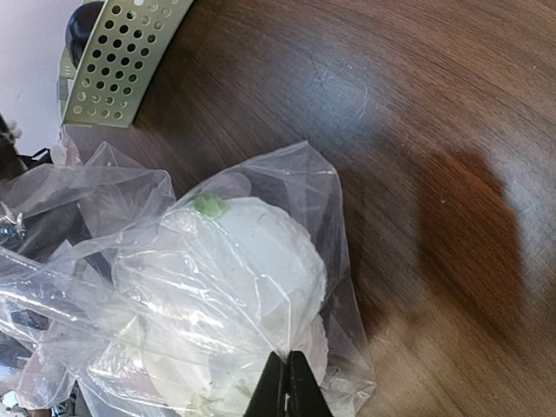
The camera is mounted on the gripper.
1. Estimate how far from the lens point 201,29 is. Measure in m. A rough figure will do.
0.22 m
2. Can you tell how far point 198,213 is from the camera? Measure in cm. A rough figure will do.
11 cm
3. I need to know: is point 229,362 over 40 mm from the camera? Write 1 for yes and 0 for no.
1
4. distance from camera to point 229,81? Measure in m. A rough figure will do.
0.20 m
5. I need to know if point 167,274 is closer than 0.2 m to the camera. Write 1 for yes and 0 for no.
1
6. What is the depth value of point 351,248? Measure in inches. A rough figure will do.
6 in
